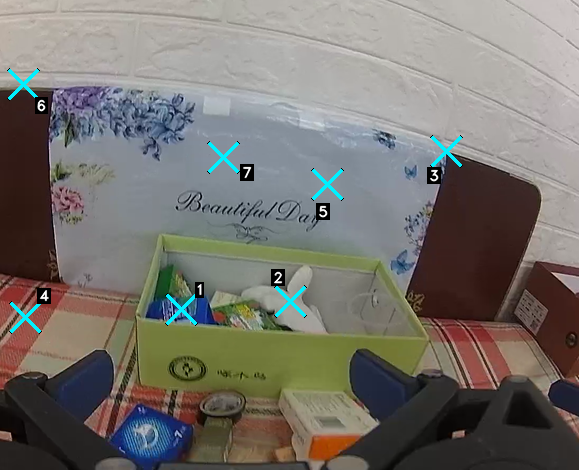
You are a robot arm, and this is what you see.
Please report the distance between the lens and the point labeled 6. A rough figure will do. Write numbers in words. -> thirty-seven centimetres
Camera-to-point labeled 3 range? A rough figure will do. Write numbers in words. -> forty-nine centimetres
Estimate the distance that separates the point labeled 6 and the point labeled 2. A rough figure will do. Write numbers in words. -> forty-one centimetres
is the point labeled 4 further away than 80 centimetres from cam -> no
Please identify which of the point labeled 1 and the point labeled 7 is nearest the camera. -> the point labeled 1
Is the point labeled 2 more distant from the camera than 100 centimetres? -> no
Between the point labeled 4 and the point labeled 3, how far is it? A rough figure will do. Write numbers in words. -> fifty-seven centimetres
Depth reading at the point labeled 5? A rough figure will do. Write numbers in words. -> forty-six centimetres
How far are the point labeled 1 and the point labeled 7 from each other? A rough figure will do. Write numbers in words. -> eighteen centimetres
